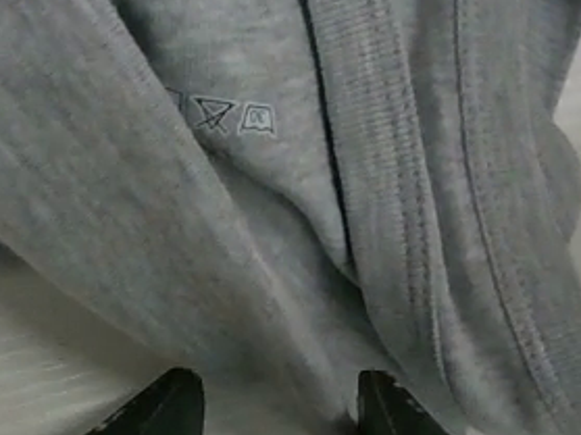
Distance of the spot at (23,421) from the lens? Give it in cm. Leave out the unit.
13.9
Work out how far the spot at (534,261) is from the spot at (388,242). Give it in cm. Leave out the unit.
2.6
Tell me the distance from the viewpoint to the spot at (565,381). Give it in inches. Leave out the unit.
5.5
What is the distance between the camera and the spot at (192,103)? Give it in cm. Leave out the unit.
12.0
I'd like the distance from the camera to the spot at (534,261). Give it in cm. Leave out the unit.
14.1
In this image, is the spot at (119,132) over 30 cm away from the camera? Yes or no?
no
